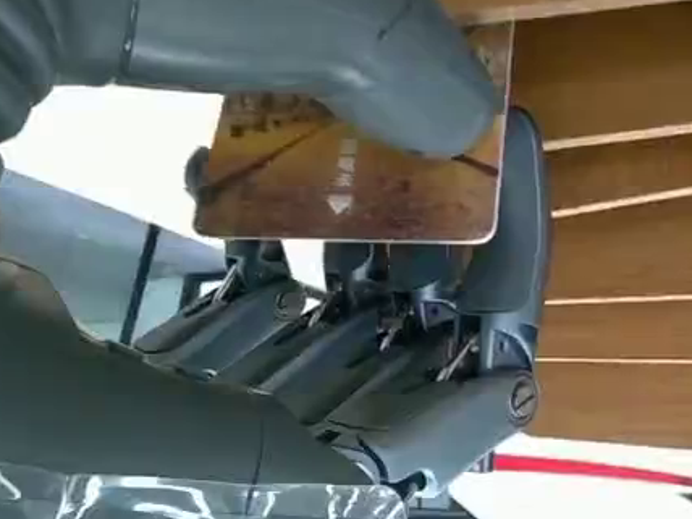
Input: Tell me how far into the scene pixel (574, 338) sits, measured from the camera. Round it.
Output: ~20 centimeters
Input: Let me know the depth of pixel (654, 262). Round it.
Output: ~17 centimeters
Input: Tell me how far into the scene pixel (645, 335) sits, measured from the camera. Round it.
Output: ~19 centimeters
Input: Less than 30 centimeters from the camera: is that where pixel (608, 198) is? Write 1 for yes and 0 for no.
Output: 1
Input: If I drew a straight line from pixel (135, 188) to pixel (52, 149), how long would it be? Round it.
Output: ~6 centimeters
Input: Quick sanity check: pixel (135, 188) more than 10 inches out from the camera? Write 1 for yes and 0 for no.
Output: 1
